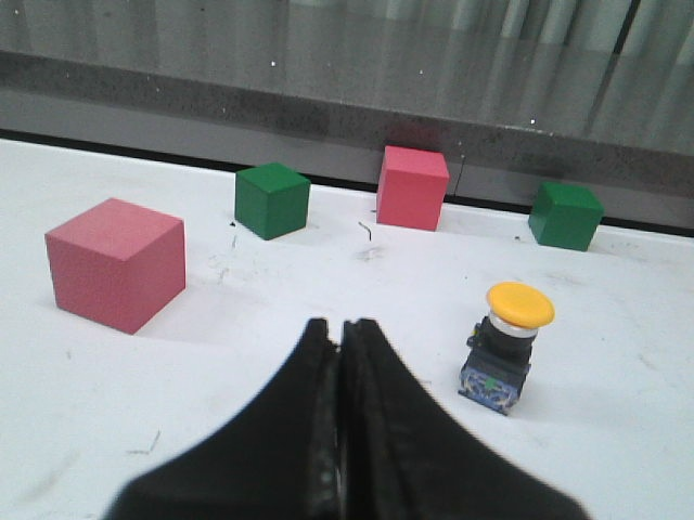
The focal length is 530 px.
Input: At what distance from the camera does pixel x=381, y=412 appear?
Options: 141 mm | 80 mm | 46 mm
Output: 80 mm
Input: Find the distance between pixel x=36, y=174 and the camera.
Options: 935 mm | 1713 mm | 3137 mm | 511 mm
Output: 511 mm
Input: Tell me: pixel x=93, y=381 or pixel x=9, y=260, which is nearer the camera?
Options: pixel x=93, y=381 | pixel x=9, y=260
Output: pixel x=93, y=381
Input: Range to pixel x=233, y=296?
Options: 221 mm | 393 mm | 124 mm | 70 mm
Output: 393 mm
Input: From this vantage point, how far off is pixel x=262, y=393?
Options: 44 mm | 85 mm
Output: 85 mm
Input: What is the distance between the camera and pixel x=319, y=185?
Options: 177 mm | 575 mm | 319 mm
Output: 575 mm
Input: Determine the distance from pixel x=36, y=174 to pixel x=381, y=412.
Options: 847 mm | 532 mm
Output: 532 mm
